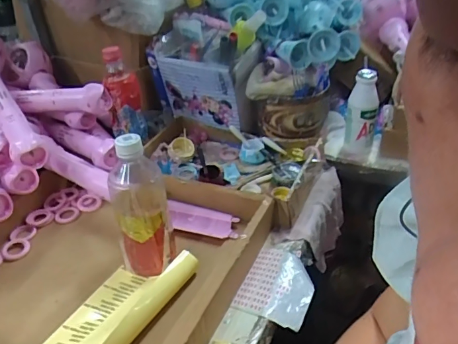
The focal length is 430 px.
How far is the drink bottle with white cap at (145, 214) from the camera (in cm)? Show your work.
Opposite edges: (128, 133), (154, 276)
True span ≈ 18.1 cm
Apparent span = sqrt((154 - 128)^2 + (276 - 133)^2) = 145 px
Depth = focal length * true span / apparent span = 430 * 18.1 / 145 = 53.7 cm
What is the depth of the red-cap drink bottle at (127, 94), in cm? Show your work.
Opposite edges: (113, 46), (132, 133)
True span ≈ 15.2 cm
Apparent span = sqrt((132 - 113)^2 + (133 - 46)^2) = 89 px
Depth = focal length * true span / apparent span = 430 * 15.2 / 89 = 73.4 cm
